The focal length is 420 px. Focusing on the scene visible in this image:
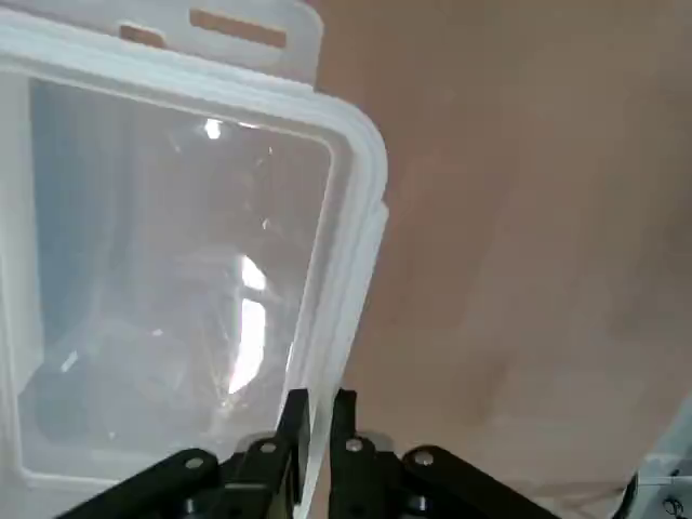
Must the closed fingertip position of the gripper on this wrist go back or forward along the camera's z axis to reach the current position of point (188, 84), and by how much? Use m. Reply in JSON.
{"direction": "back", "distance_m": 0.033}

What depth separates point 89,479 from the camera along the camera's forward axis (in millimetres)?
293

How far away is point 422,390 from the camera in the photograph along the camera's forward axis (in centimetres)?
35.3

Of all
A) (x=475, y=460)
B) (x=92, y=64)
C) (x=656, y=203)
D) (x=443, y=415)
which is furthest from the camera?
(x=475, y=460)

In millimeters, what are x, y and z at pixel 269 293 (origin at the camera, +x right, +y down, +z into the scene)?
(-53, 22, 286)

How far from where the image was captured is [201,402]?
1.025 ft

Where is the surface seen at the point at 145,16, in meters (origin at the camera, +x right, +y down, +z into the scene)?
(-0.104, -0.126, 0.213)

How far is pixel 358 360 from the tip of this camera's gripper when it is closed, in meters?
0.174

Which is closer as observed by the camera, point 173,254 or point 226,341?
point 173,254

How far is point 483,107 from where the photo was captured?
26.1cm

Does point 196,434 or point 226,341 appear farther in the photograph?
point 196,434

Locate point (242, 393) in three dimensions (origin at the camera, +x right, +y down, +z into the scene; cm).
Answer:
(-7.9, 9.9, 31.5)

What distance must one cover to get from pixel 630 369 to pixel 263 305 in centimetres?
34.5

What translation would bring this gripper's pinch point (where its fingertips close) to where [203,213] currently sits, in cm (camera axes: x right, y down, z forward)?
(-7.9, -8.4, 9.9)

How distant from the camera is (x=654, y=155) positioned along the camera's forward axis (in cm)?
29.6

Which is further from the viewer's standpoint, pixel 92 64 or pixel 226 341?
pixel 226 341

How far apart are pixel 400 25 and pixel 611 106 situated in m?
0.153

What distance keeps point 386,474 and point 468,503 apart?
2.2 cm

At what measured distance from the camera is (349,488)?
0.284 ft

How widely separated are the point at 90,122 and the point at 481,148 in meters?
0.231

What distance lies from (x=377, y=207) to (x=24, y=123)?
21.1 cm

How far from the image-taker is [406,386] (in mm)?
348

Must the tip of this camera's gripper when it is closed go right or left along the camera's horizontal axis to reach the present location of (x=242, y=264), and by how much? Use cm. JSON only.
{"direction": "left", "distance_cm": 6.0}

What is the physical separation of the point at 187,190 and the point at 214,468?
181 mm

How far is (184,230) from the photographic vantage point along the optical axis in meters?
0.257

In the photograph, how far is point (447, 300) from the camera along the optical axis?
0.318 metres

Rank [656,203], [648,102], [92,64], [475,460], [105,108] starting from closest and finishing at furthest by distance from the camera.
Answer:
[92,64]
[105,108]
[648,102]
[656,203]
[475,460]
